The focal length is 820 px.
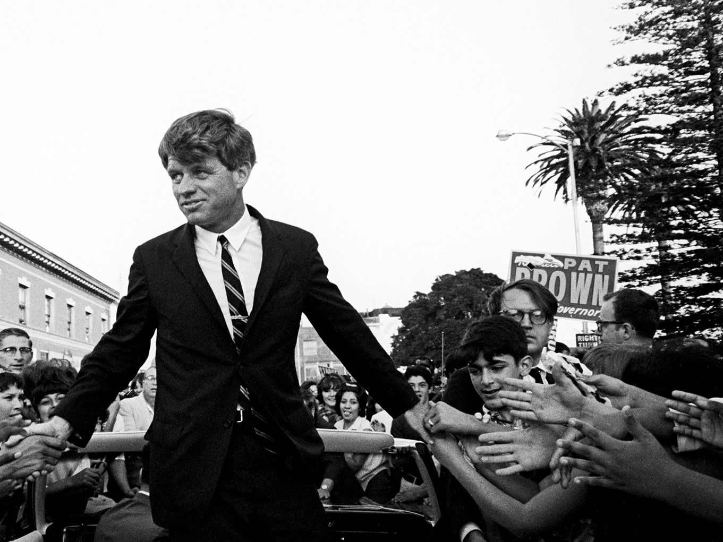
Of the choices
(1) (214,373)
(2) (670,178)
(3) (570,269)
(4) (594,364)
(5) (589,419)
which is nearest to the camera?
(5) (589,419)

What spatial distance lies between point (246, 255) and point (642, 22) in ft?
77.7

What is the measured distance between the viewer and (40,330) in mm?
33957

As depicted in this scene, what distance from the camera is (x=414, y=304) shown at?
258 ft

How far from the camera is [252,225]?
2792 millimetres

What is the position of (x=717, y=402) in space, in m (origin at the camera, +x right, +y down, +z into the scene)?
(0.88, 0.33, 2.11)

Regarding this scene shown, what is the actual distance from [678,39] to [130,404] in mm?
20425

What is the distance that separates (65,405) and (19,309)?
32139 millimetres

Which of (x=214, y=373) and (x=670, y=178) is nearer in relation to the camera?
(x=214, y=373)

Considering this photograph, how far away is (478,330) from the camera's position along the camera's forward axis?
3.22 meters

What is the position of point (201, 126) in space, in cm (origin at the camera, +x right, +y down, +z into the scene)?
(-52, -46, 264)

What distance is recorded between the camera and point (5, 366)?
23.0ft

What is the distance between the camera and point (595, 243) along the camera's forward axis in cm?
3117

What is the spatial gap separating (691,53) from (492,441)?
24.1 meters

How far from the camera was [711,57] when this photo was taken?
77.4 feet

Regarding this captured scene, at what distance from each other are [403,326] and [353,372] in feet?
254

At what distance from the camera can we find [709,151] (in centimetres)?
2440

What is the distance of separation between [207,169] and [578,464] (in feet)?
4.83

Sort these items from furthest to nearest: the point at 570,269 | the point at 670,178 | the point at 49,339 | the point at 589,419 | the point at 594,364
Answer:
the point at 49,339
the point at 670,178
the point at 570,269
the point at 594,364
the point at 589,419

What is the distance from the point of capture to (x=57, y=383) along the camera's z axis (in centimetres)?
571

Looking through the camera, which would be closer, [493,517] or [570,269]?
[493,517]

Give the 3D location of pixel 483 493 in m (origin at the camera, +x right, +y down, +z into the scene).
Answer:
(0.36, 0.66, 2.41)

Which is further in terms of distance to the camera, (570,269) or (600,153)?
(600,153)
